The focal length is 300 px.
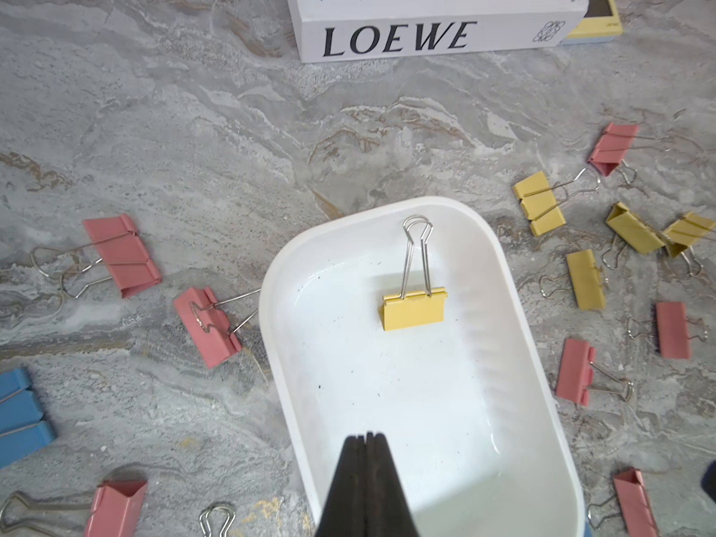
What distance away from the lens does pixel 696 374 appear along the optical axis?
0.29 meters

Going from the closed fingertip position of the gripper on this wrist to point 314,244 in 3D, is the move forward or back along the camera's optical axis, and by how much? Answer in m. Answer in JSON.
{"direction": "forward", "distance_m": 0.099}

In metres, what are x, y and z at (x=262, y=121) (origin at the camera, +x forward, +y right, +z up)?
(0.251, -0.078, 0.113)

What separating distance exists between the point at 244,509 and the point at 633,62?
21.72 inches

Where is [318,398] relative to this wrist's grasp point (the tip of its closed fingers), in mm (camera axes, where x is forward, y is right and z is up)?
(132, -32, -40)

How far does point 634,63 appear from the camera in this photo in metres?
0.33

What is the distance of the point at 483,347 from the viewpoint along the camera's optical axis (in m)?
0.25

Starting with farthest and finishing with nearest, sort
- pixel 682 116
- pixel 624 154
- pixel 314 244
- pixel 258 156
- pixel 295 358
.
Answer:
pixel 682 116 → pixel 624 154 → pixel 258 156 → pixel 295 358 → pixel 314 244

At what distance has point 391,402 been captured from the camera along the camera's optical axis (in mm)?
235

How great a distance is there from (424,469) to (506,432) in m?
0.07

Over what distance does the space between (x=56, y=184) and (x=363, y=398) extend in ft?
0.87

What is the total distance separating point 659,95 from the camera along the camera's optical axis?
0.33 m

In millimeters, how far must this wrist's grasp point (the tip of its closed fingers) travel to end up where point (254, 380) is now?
155

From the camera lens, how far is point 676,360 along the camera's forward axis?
292 millimetres

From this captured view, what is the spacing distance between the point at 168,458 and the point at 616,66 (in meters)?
0.54

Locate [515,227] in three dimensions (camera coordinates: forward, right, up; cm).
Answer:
(27.9, 14.7, 3.6)

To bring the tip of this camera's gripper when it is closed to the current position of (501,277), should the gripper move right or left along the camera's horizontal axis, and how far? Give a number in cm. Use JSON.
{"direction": "right", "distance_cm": 9.8}

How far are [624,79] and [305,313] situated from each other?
41.2cm

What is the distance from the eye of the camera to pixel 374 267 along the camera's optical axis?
0.25 meters

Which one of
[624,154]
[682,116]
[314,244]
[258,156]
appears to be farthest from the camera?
[682,116]

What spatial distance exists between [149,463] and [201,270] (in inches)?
5.04

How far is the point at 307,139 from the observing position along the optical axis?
0.838ft

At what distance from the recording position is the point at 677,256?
0.31 metres

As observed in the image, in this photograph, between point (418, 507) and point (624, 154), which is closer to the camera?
point (418, 507)

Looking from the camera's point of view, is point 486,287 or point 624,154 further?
point 624,154

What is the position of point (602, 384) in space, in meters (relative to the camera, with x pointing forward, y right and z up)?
(0.274, 0.229, -0.102)

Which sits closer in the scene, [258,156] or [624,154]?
[258,156]
